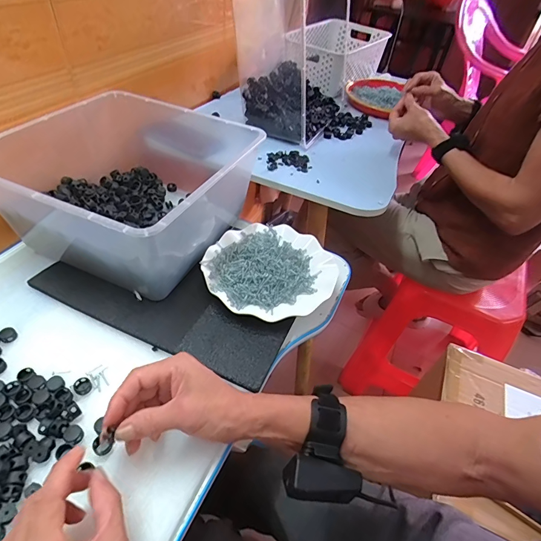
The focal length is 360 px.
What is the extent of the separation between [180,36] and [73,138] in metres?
0.430

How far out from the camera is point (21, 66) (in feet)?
1.573

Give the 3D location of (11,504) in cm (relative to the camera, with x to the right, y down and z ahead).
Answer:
(-22.4, 20.2, 31.1)

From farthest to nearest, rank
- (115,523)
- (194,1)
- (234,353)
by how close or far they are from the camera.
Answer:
(194,1) → (234,353) → (115,523)

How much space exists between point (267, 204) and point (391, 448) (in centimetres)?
129.7

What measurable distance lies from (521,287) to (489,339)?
167 millimetres

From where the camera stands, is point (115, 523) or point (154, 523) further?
point (154, 523)

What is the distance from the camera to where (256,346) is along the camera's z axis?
440 millimetres

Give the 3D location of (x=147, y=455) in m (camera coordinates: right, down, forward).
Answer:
(-0.122, 0.183, 0.357)

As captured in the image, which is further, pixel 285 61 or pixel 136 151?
pixel 285 61

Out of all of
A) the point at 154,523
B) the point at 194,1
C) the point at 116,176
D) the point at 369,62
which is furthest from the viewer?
the point at 369,62

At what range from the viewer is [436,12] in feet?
5.683

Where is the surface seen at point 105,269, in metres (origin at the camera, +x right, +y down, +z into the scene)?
(-0.213, -0.001, 0.467)

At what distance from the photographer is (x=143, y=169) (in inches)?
26.53

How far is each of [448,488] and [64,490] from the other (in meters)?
0.334

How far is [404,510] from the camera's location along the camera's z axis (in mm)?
460

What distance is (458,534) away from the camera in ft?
1.426

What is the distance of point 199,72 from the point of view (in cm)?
91.3

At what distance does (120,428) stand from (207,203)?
369 mm

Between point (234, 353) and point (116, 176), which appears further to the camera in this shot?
point (116, 176)

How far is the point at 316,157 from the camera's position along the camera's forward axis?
717 millimetres

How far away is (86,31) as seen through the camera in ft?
1.787

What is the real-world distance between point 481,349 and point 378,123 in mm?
599
